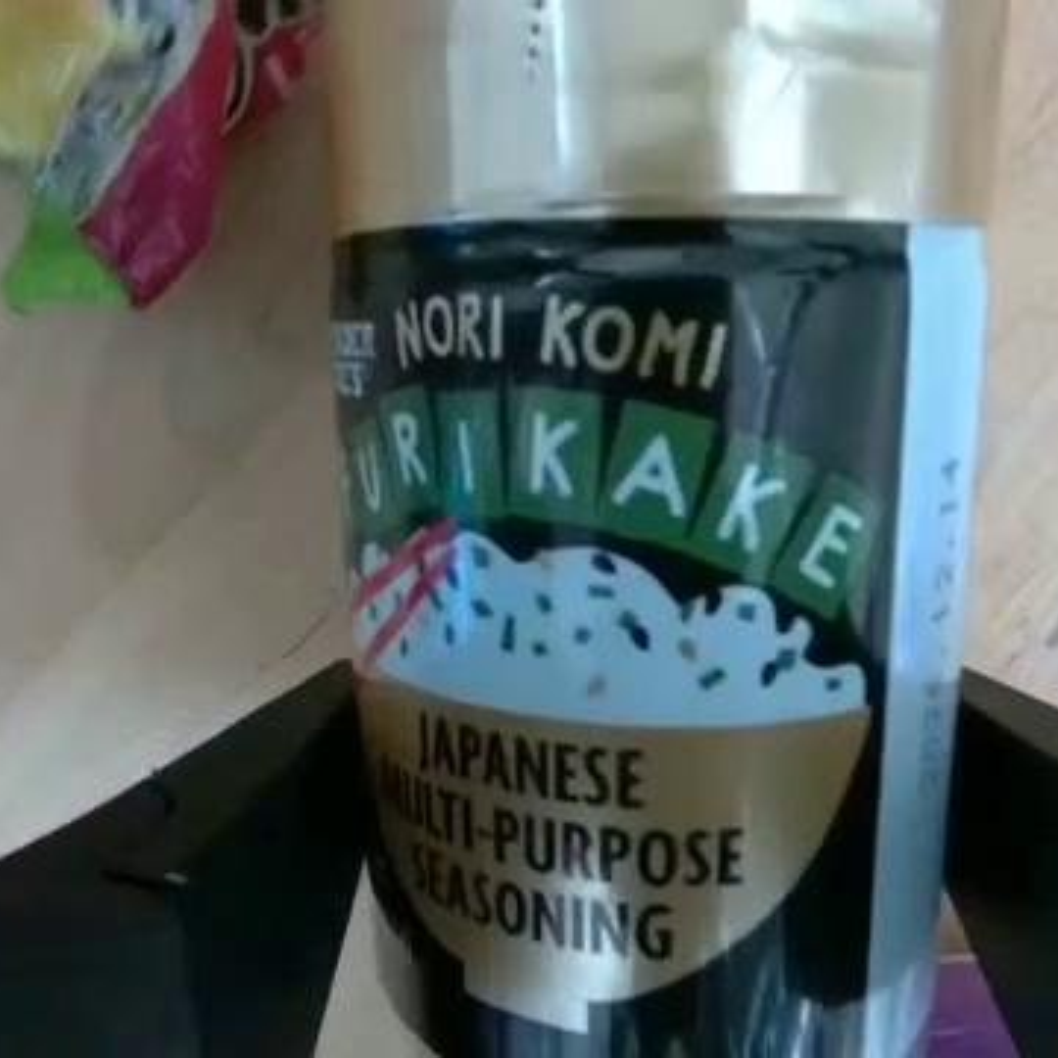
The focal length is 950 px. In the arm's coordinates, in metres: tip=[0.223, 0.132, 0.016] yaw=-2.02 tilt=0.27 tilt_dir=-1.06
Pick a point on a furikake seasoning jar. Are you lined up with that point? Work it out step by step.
Furikake seasoning jar: pixel (636, 559)
Going straight down, the gripper lands at: (635, 696)
Error right in the image ≈ -0.011 m
Error up in the image ≈ 0.023 m
Image right, in the arm's axes = (cos(yaw), sin(yaw)) = (cos(-2.02), sin(-2.02)) = (-0.434, -0.901)
Image up, in the arm's axes = (-sin(yaw), cos(yaw)) = (0.901, -0.434)
Move = error right × image right + error up × image up = -0.011 × (-0.434, -0.901) + 0.023 × (0.901, -0.434) = (0.025, 0.000) m
New position = tip + move = (0.223, 0.132) + (0.025, 0.000) = (0.248, 0.132) m
Length of the move = √(0.025² + 0.000²) = 0.025 m
Lined up (within 0.02 m)? 0.025 ≥ 0.02, so no
